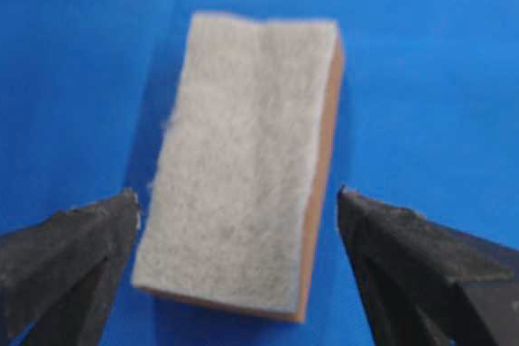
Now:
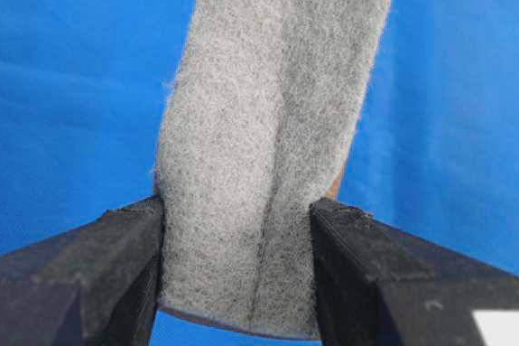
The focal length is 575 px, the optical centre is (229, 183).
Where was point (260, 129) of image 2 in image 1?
moved
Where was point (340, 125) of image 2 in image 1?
moved
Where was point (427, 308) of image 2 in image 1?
on the gripper
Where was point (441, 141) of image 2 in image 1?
out of view
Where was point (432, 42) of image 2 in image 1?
out of view
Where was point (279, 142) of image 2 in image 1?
moved
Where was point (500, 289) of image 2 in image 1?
on the gripper
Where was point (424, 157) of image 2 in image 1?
out of view
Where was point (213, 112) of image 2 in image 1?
moved
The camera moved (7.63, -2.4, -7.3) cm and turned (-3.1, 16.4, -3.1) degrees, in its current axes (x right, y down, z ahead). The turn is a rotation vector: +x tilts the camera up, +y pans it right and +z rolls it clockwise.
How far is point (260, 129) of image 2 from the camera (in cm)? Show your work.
Match in image 1: it moved, so can't triangulate
Depth ≈ 14.3 cm
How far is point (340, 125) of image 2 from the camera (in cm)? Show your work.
Match in image 1: it moved, so can't triangulate
Depth ≈ 14.0 cm
